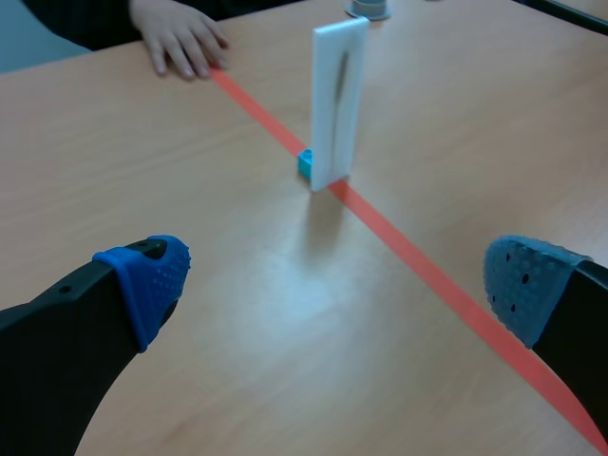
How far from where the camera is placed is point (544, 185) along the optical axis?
0.36 m

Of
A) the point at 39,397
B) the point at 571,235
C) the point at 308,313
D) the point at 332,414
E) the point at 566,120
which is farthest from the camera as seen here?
the point at 566,120

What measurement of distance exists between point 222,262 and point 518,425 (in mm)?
234

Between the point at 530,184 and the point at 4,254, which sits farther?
the point at 530,184

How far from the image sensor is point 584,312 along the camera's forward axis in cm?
7.7

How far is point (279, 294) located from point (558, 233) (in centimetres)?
25.0

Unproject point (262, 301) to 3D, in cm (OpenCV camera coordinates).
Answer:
(-3.4, 5.0, 28.2)

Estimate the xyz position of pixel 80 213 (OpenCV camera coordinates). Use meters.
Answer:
(-0.202, -0.019, 0.329)

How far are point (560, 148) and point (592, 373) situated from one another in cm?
40.0

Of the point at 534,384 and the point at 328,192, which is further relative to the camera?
the point at 328,192

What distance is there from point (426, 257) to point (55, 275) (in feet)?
0.97

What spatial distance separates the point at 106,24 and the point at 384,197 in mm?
495

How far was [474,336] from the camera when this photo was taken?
0.27m

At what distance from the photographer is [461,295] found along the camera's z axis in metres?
0.29

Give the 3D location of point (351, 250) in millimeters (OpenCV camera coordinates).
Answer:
(37, 13, 312)

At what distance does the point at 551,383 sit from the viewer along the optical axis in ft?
0.82

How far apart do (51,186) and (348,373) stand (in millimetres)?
317

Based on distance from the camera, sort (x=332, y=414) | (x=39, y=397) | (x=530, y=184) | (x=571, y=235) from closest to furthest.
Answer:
1. (x=39, y=397)
2. (x=332, y=414)
3. (x=571, y=235)
4. (x=530, y=184)

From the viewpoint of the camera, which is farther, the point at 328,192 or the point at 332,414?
the point at 328,192

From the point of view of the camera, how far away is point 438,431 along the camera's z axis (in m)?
0.23

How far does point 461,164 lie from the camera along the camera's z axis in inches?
14.81

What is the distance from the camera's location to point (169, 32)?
0.47 metres

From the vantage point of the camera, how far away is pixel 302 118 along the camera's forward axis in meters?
0.42
